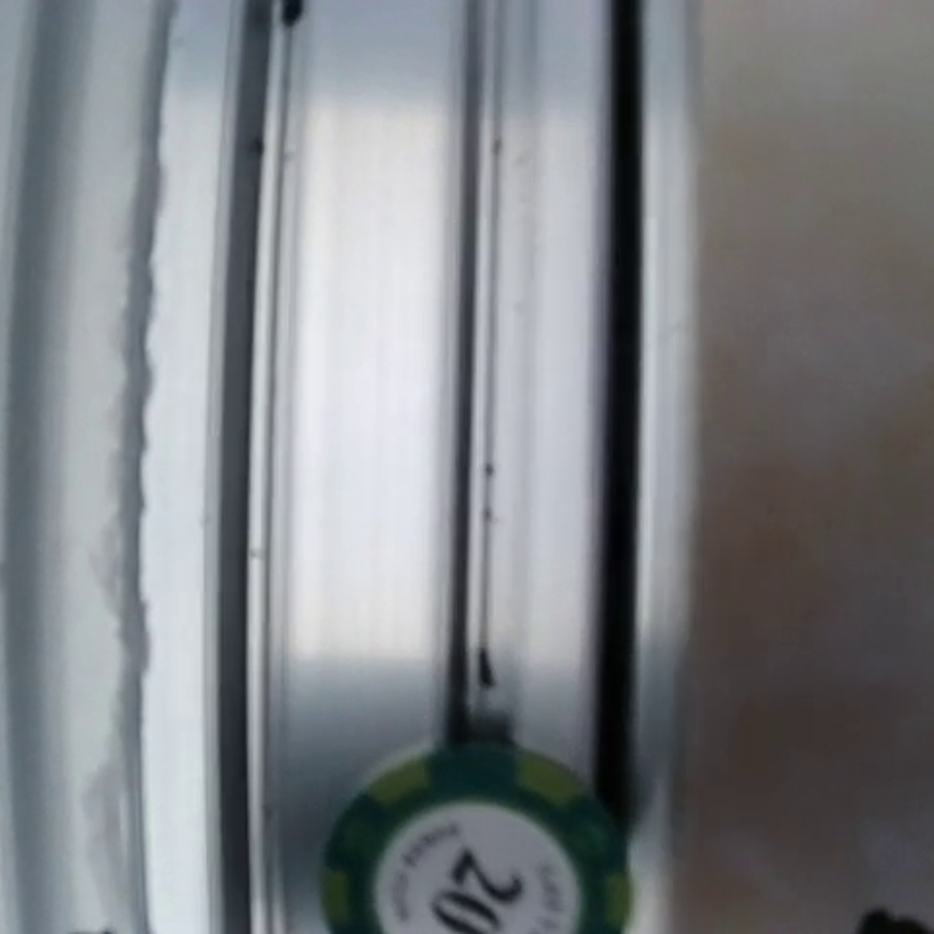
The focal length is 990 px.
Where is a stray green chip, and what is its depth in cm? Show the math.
Position in the image: (471, 837)
Edge pixels: (331, 839), (621, 839)
Span in the image = 621 − 331 = 290 px
True span ≈ 3.6 cm
Depth = focal length × true span / span in the image = 990 × 3.6 / 290 = 12.3 cm
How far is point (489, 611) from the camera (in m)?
0.120
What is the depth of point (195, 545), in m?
0.122
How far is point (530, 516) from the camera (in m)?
0.119
